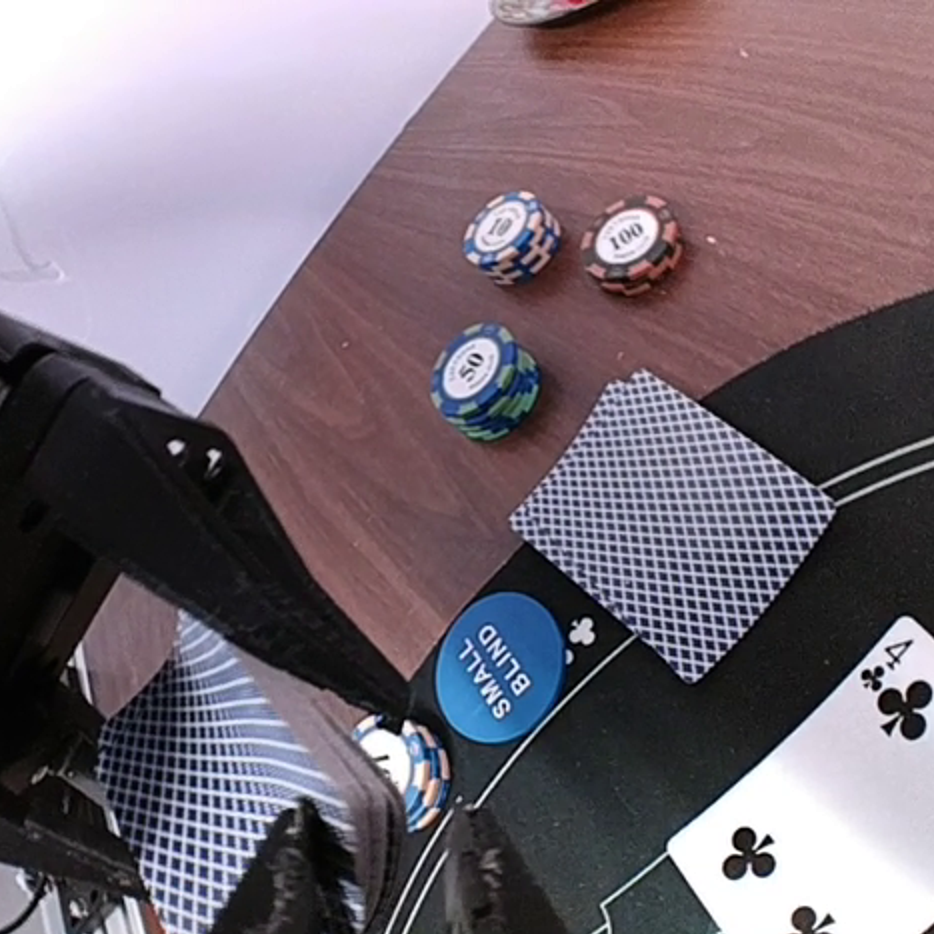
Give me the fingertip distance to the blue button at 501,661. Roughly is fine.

Looks like 0.12 meters.

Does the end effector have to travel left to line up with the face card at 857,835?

no

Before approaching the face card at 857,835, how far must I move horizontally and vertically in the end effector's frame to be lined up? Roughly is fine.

To center the face card at 857,835 on the tool axis, the gripper moves 0.11 meters right and 0.04 meters down.

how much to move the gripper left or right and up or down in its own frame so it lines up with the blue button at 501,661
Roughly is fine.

The gripper should go 0.04 meters right and 0.05 meters down.

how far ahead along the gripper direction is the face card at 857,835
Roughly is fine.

About 0.01 meters along the axis.

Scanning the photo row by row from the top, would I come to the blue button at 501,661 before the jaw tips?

Yes.

